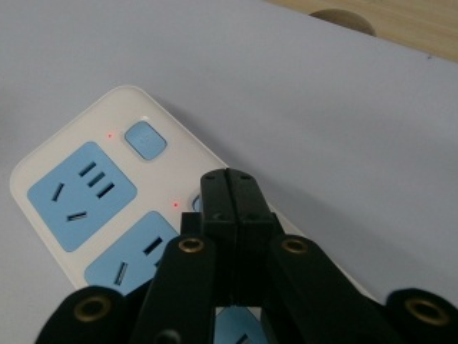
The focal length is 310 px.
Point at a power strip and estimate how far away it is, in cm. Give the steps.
Location: (105, 182)
Edge pixels: (49, 248), (192, 134)
Apparent size = √((192 - 49)² + (248 - 134)²) = 183 px
True size ≈ 6.9 cm
Distance = focal length × true size / apparent size = 310 × 6.9 / 183 = 11.7 cm
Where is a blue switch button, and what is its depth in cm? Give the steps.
Location: (148, 142)
Edge pixels: (135, 150), (155, 131)
Apparent size = √((155 - 135)² + (150 - 131)²) = 28 px
True size ≈ 1.1 cm
Distance = focal length × true size / apparent size = 310 × 1.1 / 28 = 12.2 cm
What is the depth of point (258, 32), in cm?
17.9
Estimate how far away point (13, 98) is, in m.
0.181
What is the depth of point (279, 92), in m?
0.161
